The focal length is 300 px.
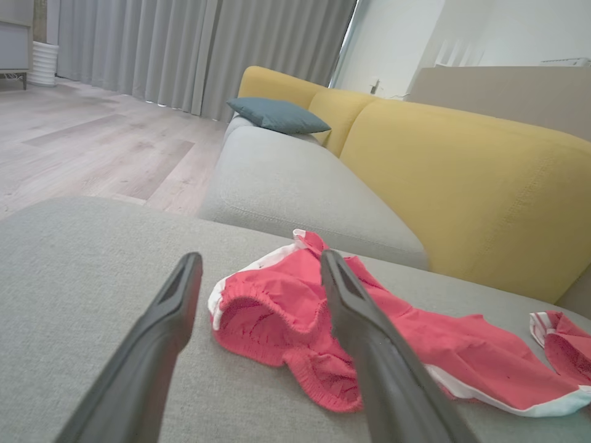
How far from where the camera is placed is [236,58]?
3.35 metres

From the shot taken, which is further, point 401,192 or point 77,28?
point 77,28

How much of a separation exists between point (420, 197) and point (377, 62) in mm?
1853

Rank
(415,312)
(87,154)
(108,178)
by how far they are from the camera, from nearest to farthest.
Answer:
(415,312) < (108,178) < (87,154)

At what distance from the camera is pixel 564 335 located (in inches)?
15.28

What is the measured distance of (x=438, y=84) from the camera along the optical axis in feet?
5.20

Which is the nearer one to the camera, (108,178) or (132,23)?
(108,178)

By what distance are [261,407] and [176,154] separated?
194.0 cm

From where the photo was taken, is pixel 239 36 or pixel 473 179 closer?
pixel 473 179

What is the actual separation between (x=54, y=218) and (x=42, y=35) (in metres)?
3.29

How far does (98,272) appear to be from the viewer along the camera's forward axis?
0.903ft

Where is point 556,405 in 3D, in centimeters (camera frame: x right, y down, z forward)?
(25.3, 17.8, 29.9)

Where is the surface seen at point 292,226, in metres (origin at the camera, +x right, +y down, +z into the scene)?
(-0.007, 0.012, 0.658)

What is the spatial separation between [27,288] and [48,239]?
87mm

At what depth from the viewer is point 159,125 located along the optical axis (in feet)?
8.11

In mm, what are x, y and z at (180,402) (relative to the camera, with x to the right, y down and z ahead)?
(-79, 126, 194)

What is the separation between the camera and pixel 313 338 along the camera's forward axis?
24.4 centimetres

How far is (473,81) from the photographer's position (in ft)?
4.42

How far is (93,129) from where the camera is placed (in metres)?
1.83

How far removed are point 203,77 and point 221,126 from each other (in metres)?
0.61

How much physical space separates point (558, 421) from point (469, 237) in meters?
0.48

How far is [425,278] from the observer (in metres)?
0.51

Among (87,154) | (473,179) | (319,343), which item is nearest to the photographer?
(319,343)
